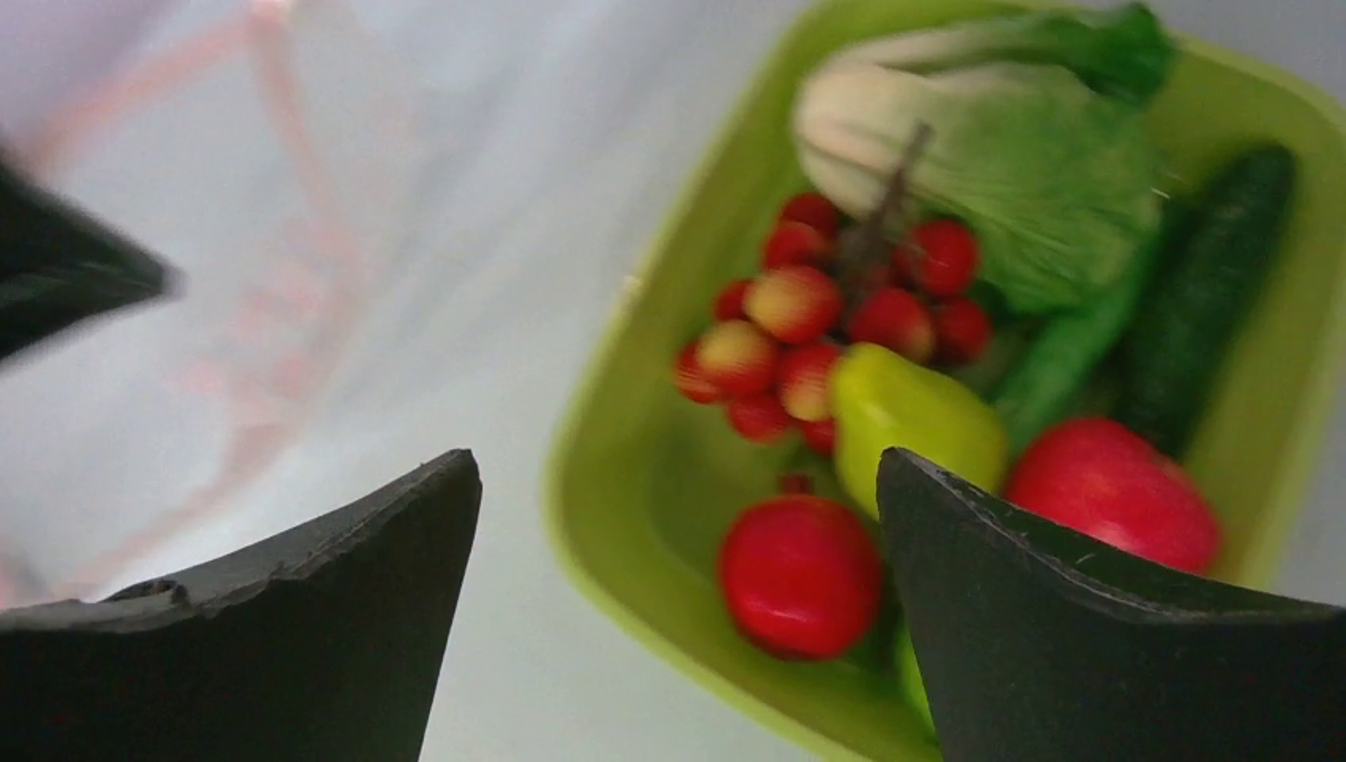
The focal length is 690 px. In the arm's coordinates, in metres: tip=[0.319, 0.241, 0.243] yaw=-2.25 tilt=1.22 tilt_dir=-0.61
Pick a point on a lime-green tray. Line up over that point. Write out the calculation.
Lime-green tray: at (656, 475)
Where the gripper would land: (749, 541)
Gap right in the image: about -0.055 m
Gap up in the image: about 0.043 m
Image right, in the arm's axes = (cos(yaw), sin(yaw)) = (cos(-2.25), sin(-2.25)) = (-0.628, -0.778)
Image up, in the arm's axes = (-sin(yaw), cos(yaw)) = (0.778, -0.628)
Move = gap right * image right + gap up * image up = -0.055 * (-0.628, -0.778) + 0.043 * (0.778, -0.628) = (0.068, 0.016) m
New position = tip + move = (0.319, 0.241) + (0.068, 0.016) = (0.387, 0.257) m
Distance to move = sqrt(0.068^2 + 0.016^2) = 0.070 m
Lined up before moving (within 0.02 m)? 0.070 >= 0.02, so no
